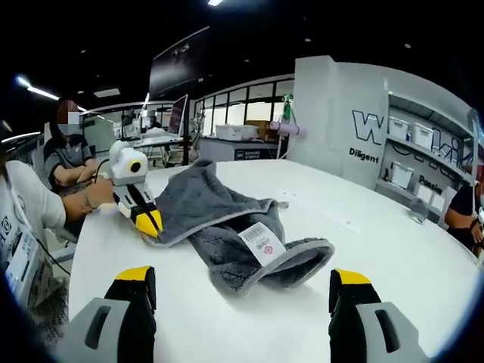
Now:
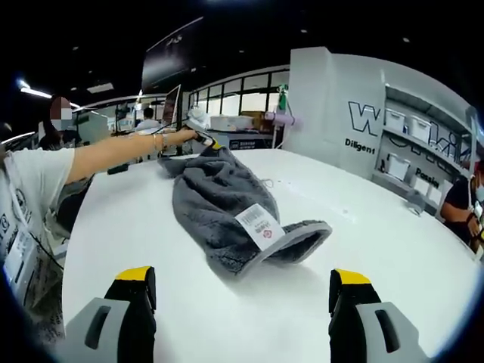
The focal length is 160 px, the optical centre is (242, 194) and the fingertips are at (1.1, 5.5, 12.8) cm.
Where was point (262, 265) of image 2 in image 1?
[263, 282]
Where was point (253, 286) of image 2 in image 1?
[254, 303]
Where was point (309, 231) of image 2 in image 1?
[310, 248]
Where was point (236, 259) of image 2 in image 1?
[237, 274]
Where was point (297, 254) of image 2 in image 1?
[299, 275]
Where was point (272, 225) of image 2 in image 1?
[273, 242]
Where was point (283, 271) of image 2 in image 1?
[284, 291]
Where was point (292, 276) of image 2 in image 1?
[293, 295]
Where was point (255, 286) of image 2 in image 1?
[257, 304]
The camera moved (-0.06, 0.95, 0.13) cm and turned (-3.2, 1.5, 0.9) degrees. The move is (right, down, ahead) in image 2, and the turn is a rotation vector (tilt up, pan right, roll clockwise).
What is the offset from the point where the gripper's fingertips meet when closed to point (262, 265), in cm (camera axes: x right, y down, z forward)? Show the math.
Match in image 1: (263, 282)
Lens distortion: too large to triangulate
Depth ~ 20.3 cm
Right of the camera ~ 2.6 cm
Down from the camera ~ 9.7 cm
From the fingertips = (right, down, depth) - fingertips = (2.6, 9.7, 20.3) - (1.1, 5.5, 12.8) = (1.5, 4.2, 7.5) cm
Between the fingers? no
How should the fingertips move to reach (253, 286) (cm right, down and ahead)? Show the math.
Match in image 1: (254, 303)
Lens distortion: too large to triangulate
Depth ~ 17.2 cm
Right of the camera ~ 1.3 cm
Down from the camera ~ 11.1 cm
From the fingertips = (right, down, depth) - fingertips = (1.3, 11.1, 17.2) - (1.1, 5.5, 12.8) = (0.2, 5.6, 4.4) cm
Between the fingers? no
